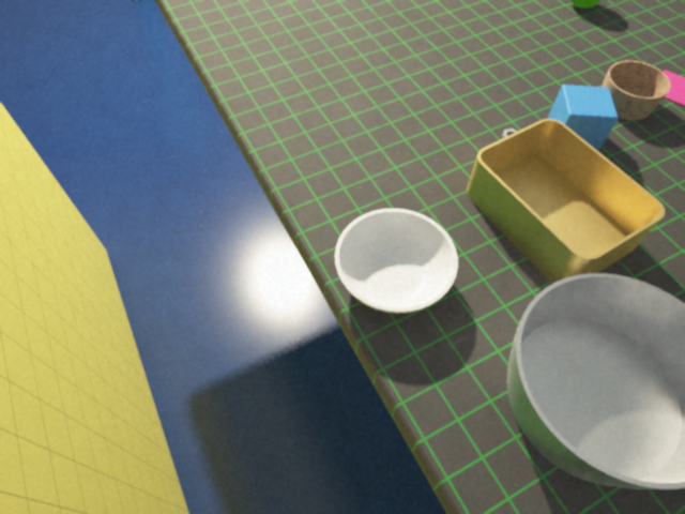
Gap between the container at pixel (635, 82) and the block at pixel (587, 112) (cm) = 2.6
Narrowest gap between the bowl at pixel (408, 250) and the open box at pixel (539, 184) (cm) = 6.3
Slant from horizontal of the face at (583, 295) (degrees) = 81
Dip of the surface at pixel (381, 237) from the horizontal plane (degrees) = 43
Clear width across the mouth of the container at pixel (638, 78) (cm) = 6.0
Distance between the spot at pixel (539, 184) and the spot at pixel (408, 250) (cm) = 15.7
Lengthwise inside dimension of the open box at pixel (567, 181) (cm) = 13.3
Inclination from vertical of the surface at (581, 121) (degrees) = 1
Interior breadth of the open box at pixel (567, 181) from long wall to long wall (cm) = 9.5
